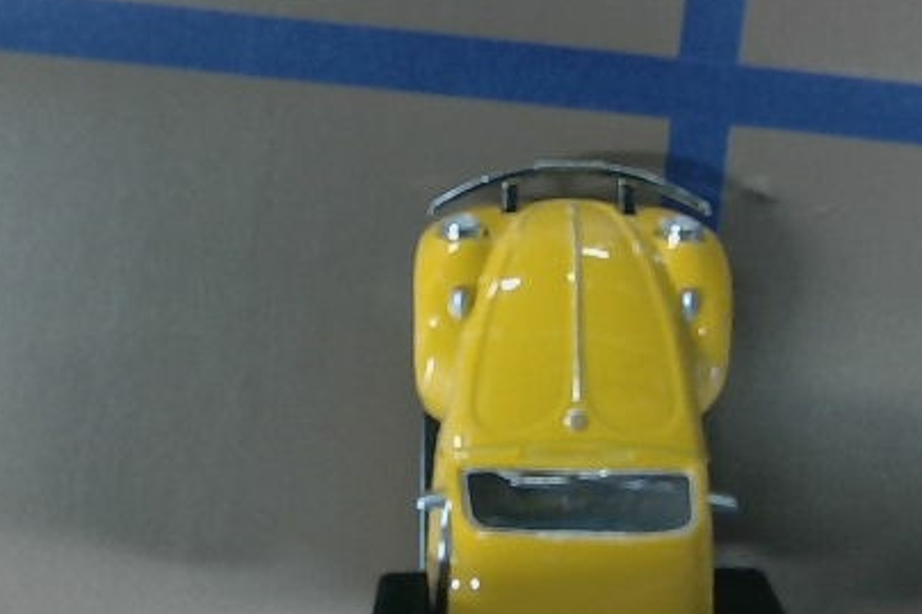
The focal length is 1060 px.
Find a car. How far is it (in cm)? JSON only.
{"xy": [573, 304], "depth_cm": 14.8}
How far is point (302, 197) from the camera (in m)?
0.18
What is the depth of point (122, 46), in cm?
17.7
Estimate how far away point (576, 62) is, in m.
0.18
